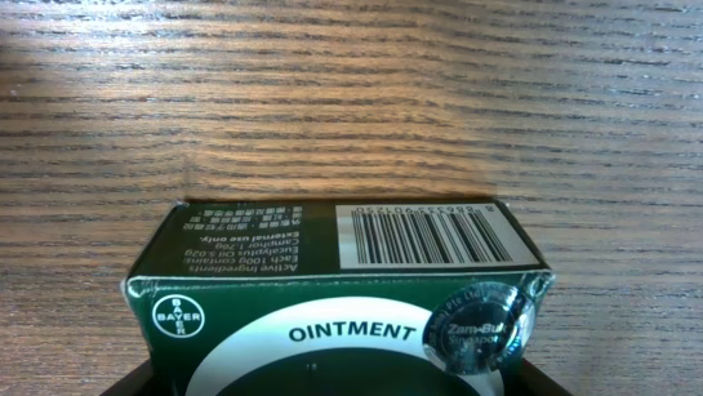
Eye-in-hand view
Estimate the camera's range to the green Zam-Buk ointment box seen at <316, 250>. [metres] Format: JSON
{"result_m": 0.067}
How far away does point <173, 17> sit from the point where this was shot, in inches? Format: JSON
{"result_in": 2.7}
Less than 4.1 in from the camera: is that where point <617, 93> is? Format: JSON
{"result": true}
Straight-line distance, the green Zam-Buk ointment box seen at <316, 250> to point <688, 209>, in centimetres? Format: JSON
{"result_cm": 8.1}
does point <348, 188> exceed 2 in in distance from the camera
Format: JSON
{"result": true}
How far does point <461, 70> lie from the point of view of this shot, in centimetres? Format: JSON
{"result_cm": 7.5}
